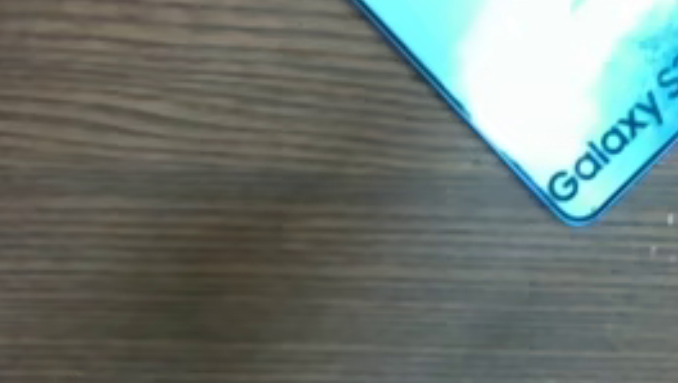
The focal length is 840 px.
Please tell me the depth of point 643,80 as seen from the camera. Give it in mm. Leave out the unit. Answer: 232
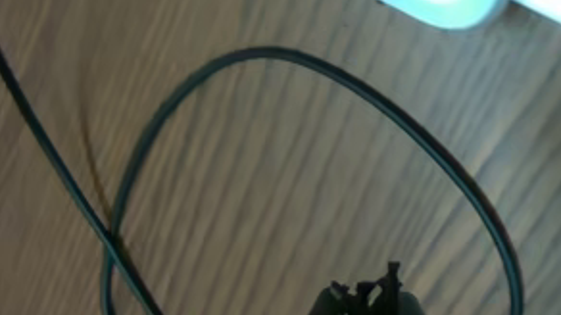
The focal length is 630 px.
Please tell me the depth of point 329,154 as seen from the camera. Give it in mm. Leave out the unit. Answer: 260
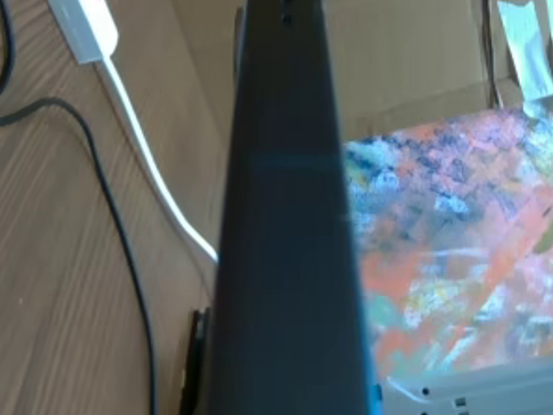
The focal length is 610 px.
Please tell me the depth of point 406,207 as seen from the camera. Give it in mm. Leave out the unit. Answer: 1093
